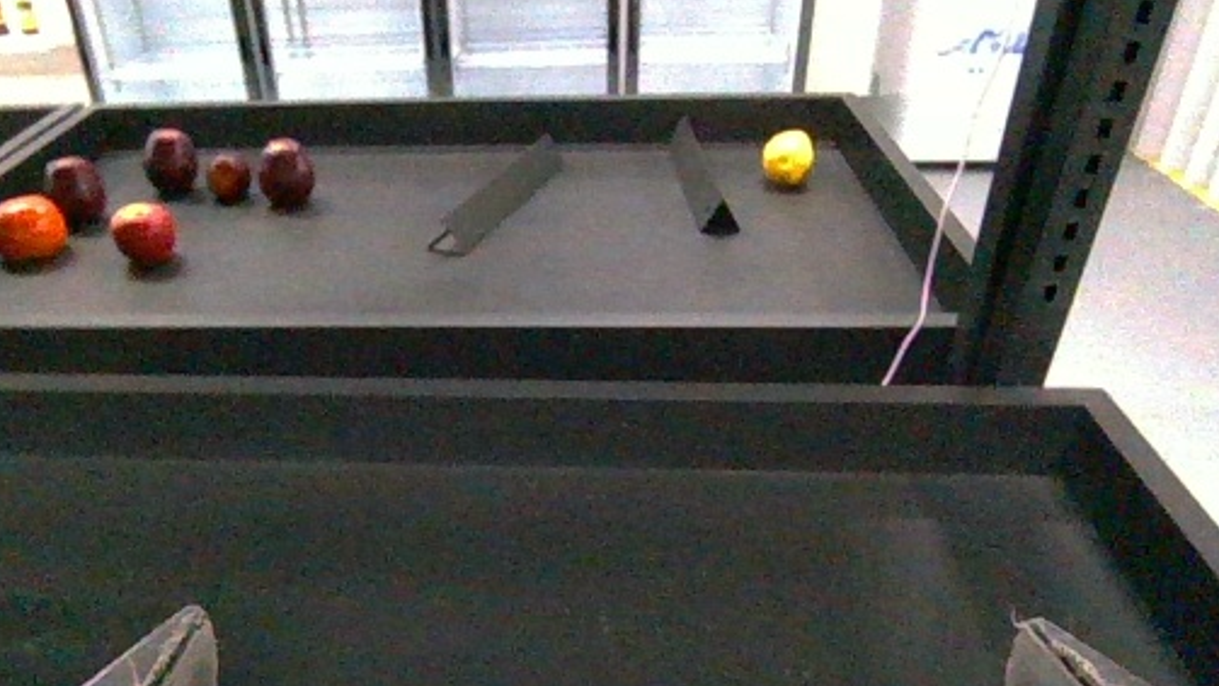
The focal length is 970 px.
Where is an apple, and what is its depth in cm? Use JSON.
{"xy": [139, 226], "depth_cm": 115.3}
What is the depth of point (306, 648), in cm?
64.5
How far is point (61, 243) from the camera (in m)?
1.215
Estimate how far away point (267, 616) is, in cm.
67.2
